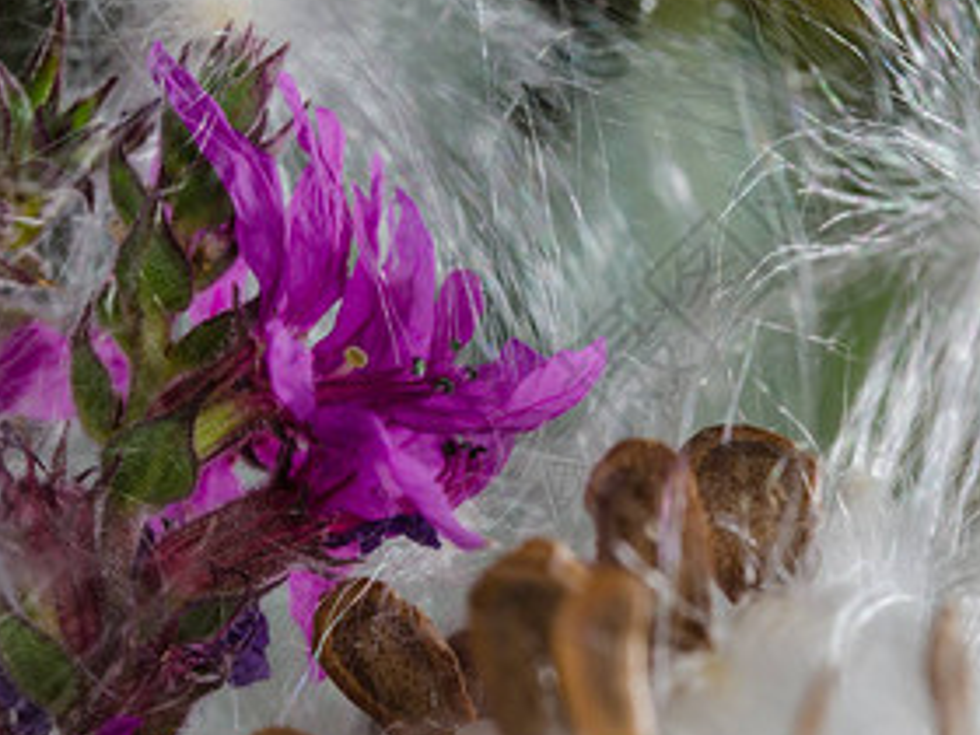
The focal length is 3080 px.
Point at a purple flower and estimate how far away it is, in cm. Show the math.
Position in the image: (376, 337)
Opposite edges: (159, 47), (481, 544)
Span in the image = sqrt((481 - 159)^2 + (544 - 47)^2) = 592 px
Actual span: about 1.9 cm
Distance from the camera = focal length * actual span / span in the image = 3080 * 1.9 / 592 = 9.9 cm
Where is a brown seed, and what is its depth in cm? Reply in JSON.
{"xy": [523, 638], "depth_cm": 9.1}
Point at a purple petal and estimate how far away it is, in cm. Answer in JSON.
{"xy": [232, 173], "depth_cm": 9.8}
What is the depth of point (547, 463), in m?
0.110
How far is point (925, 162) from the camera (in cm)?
12.7
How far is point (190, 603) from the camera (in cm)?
9.8
